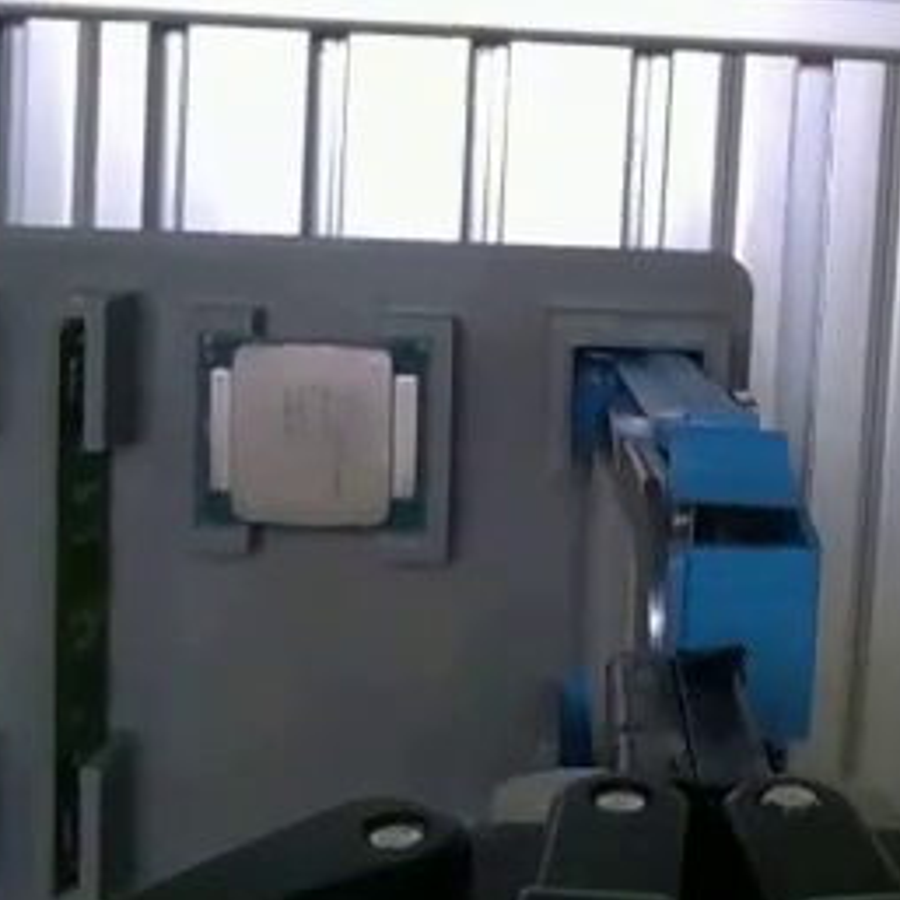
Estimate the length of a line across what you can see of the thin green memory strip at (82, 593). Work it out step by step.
Actual span ≈ 13.1 cm
Opposite edges: (82, 320), (82, 877)
Span in pixels = 877 - 320 = 557 px
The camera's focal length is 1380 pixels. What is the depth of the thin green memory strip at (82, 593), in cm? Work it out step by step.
Depth = focal length · actual span / span in pixels = 1380 · 13.1 / 557 = 32.5 cm
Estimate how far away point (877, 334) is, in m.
0.340
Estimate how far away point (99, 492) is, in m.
0.327
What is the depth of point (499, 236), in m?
0.338
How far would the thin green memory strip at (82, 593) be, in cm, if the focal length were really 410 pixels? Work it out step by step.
Depth = focal length · actual span / span in pixels = 410 · 13.1 / 557 = 9.6 cm
